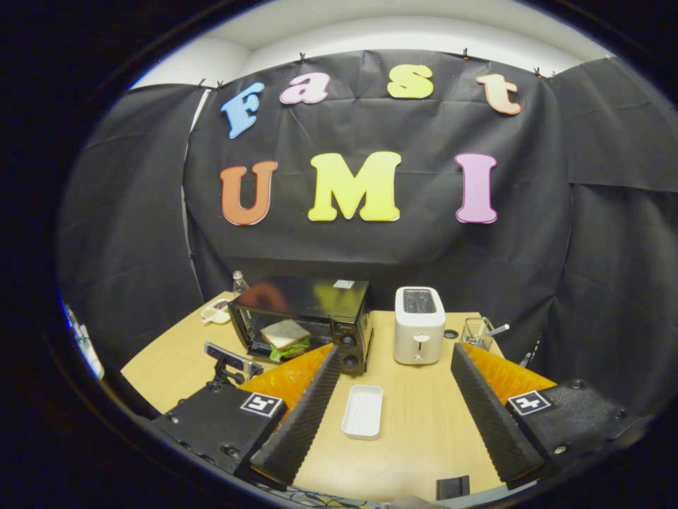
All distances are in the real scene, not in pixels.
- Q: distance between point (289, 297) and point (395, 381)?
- Around 0.340 metres
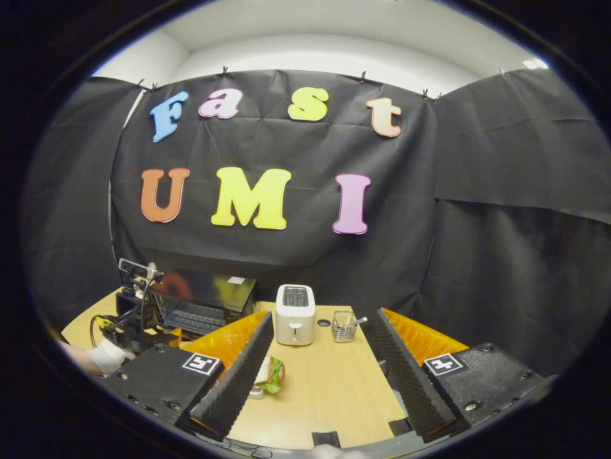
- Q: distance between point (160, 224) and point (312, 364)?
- Around 0.951 metres
